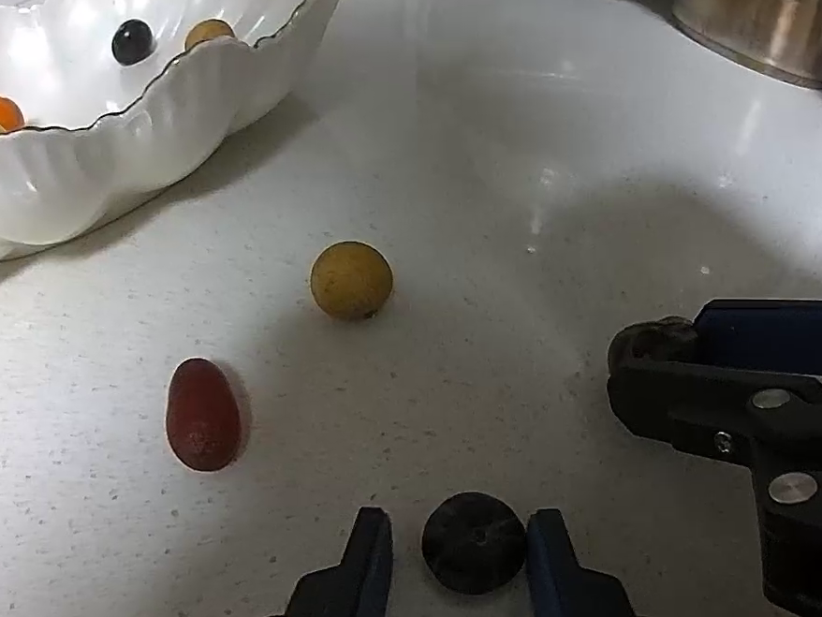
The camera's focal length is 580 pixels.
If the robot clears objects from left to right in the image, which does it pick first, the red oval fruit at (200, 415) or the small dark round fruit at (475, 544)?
the red oval fruit
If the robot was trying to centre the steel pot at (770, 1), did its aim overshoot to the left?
yes
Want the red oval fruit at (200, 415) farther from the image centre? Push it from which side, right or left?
right
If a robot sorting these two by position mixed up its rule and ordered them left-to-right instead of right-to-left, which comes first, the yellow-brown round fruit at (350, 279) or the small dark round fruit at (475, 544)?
the yellow-brown round fruit
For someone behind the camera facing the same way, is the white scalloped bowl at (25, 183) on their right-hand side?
no
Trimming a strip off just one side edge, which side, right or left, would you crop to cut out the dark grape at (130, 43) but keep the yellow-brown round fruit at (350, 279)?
left
